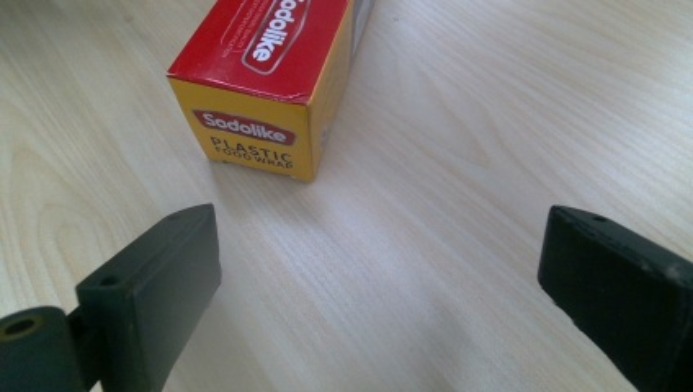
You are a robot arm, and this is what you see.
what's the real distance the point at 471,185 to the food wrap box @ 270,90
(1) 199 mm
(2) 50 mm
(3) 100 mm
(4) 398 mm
(3) 100 mm
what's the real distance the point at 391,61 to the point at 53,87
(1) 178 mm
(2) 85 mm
(1) 178 mm
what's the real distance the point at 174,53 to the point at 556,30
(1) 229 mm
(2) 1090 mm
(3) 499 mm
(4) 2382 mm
(1) 229 mm
